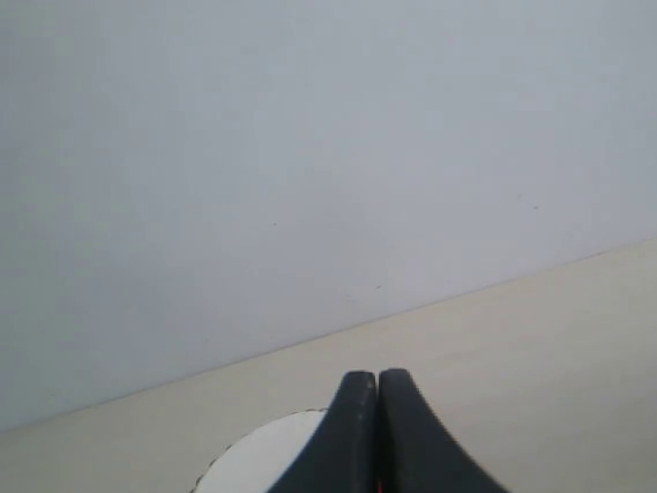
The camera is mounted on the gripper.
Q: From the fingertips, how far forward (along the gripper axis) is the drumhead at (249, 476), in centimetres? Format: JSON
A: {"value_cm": 16.3}
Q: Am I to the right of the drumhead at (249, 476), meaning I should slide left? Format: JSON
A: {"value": true}
